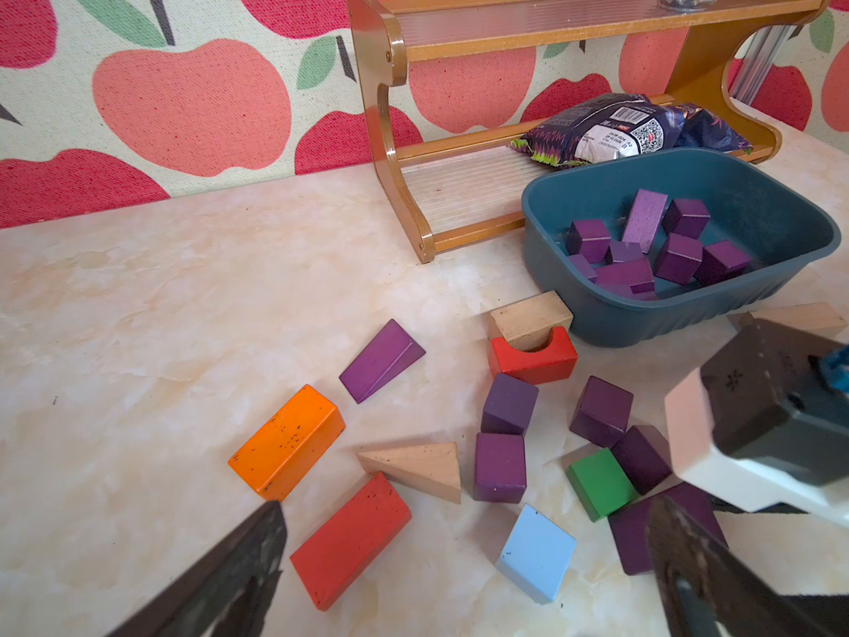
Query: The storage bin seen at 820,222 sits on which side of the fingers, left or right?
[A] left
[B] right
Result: B
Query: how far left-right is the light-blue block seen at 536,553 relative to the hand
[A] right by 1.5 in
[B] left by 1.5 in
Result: A
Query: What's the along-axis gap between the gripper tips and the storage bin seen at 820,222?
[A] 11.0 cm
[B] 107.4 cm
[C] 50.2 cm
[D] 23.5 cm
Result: D
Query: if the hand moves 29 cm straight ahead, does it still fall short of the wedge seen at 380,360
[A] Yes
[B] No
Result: B
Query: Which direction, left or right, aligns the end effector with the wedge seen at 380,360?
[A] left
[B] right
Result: A
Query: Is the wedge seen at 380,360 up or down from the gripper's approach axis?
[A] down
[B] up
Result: A
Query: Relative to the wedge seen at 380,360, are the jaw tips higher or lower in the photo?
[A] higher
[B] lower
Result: B
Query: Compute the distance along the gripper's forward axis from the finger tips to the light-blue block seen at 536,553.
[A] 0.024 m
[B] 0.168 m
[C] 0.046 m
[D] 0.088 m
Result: C
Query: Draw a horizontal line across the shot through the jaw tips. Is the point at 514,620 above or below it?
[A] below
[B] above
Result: A
